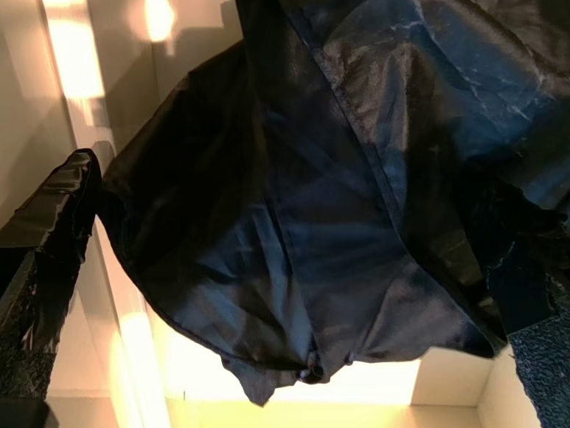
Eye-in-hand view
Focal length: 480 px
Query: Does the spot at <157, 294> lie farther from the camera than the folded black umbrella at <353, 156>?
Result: yes
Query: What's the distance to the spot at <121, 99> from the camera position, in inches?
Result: 5.8 inches
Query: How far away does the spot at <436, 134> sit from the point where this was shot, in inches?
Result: 4.4 inches
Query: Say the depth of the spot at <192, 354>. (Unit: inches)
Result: 10.8 inches
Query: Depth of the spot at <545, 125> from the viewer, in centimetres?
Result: 11.2 centimetres
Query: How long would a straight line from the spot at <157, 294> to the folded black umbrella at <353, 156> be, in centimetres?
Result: 7.3 centimetres
